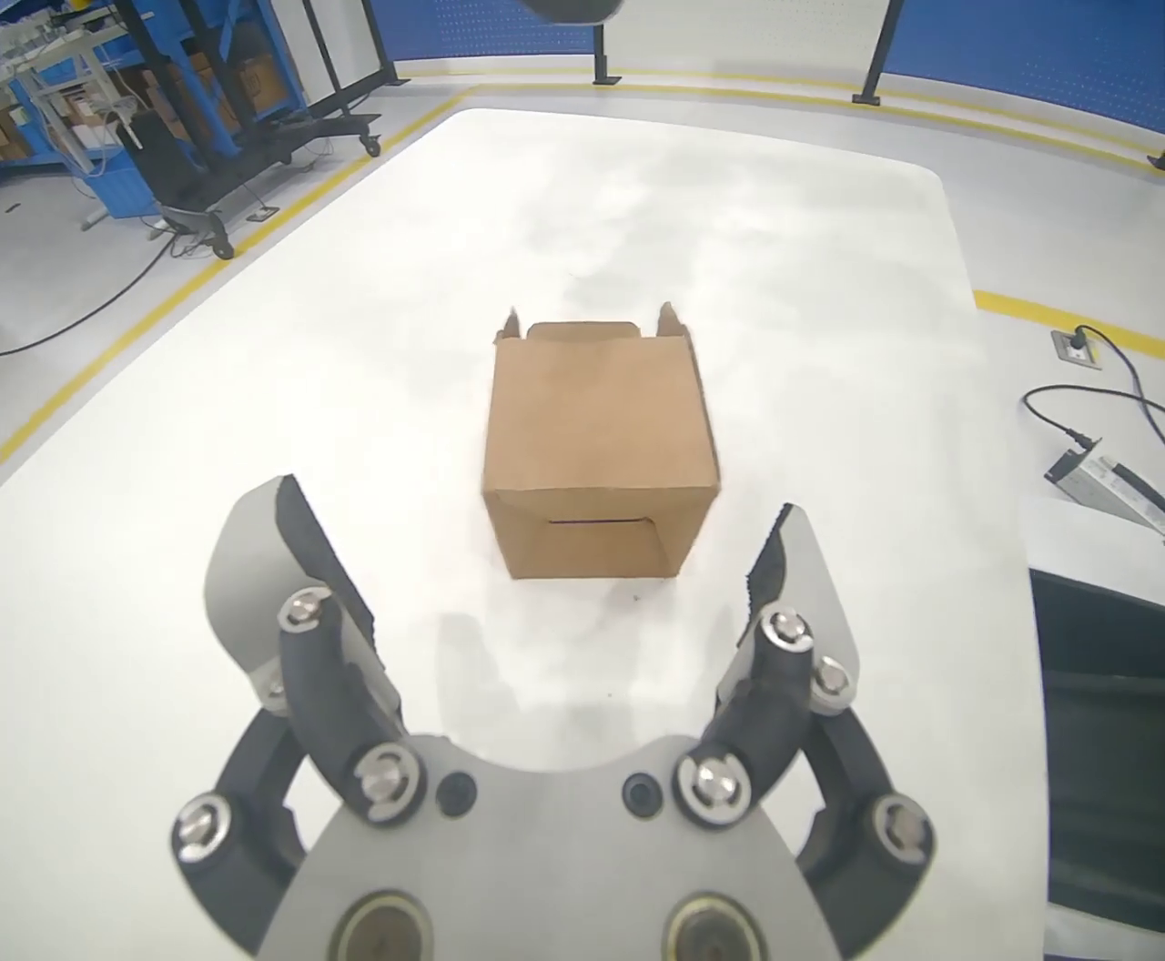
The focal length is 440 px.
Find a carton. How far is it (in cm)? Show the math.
Location: (594, 453)
Opposite edges: (485, 442), (713, 441)
Span in pixels = sqrt((713 - 485)^2 + (442 - 441)^2) = 228 px
True span ≈ 8.0 cm
Depth = focal length * true span / span in pixels = 440 * 8.0 / 228 = 15.4 cm
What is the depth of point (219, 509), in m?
0.242
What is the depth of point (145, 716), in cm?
18.2
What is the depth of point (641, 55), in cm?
234.3
